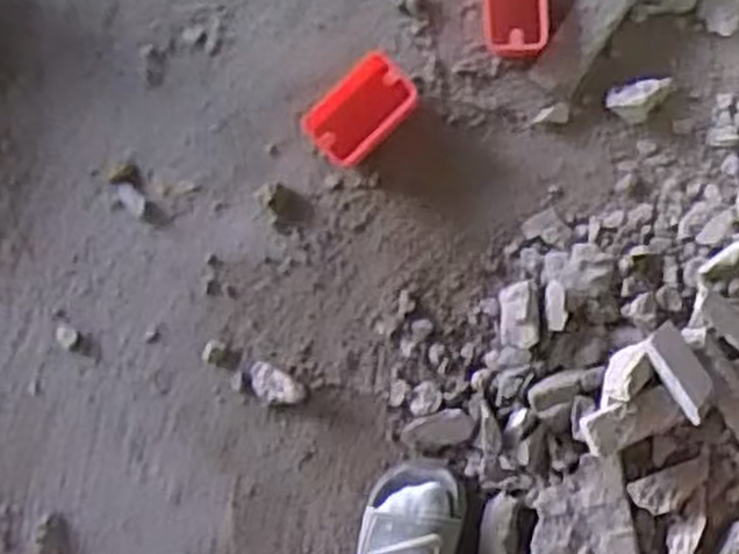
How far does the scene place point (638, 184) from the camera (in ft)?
3.13

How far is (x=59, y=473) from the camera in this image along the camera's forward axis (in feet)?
3.49

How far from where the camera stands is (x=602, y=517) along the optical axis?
94.3 centimetres

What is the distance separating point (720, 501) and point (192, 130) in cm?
68.7

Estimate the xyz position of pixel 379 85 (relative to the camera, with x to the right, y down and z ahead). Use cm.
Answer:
(1.8, -18.4, 96.5)

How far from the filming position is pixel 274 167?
1.04 metres

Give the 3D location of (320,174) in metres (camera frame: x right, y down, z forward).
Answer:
(-0.042, -0.101, 1.020)

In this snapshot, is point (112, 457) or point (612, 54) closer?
point (612, 54)

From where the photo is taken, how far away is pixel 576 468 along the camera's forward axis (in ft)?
3.11

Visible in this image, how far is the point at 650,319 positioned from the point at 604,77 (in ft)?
0.83

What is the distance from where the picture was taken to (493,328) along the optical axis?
0.98 meters

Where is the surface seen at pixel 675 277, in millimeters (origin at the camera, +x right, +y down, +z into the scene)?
(322, -3, 937)

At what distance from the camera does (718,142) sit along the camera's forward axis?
937 millimetres

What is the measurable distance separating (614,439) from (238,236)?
0.45 metres

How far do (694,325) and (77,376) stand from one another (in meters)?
0.66

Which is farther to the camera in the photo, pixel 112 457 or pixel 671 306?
pixel 112 457

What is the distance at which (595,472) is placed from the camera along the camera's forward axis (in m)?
0.94

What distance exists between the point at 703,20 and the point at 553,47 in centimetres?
15.6

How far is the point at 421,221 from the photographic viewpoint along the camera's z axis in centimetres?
100.4

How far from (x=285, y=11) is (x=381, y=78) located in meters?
0.14
